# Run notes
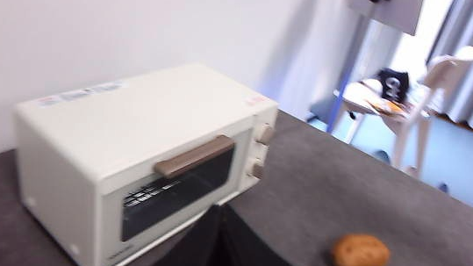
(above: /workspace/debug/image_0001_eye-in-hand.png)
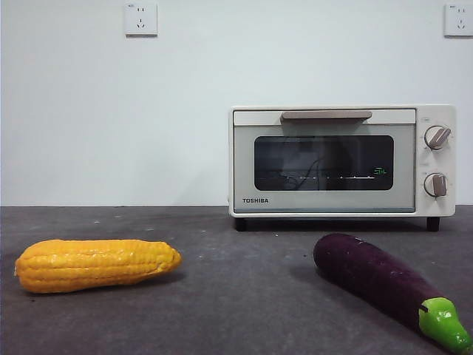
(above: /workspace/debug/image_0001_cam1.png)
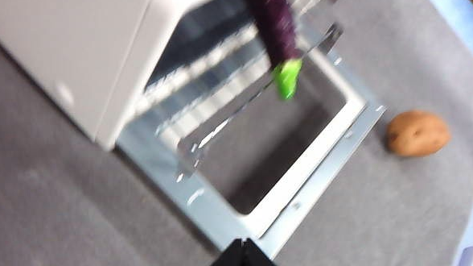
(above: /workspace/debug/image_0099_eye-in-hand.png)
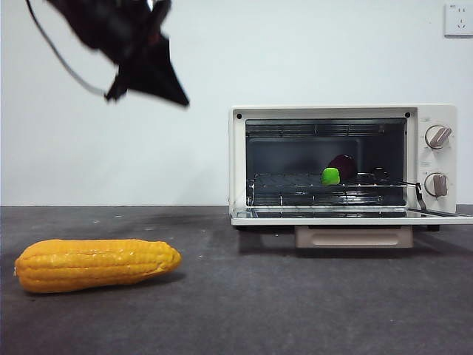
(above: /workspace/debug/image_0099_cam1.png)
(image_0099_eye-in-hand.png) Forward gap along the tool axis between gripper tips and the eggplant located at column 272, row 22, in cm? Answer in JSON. {"value_cm": 24.1}
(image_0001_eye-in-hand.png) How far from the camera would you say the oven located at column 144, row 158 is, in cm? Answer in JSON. {"value_cm": 49.1}
